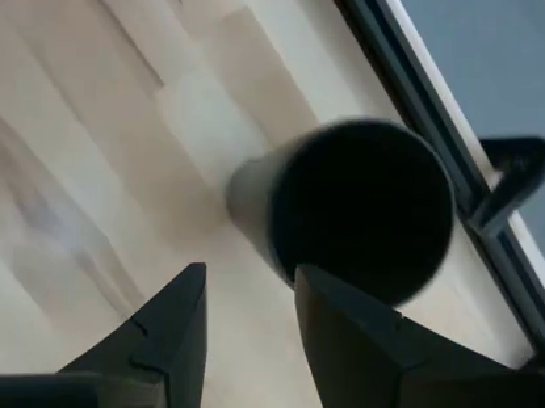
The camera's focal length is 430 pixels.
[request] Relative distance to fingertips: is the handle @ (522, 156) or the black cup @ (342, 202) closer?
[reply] black cup
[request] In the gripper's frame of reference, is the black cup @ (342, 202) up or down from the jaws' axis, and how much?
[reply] down: 1.2 inches
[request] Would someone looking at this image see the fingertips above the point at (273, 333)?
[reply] yes
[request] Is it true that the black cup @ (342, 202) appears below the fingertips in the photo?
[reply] no
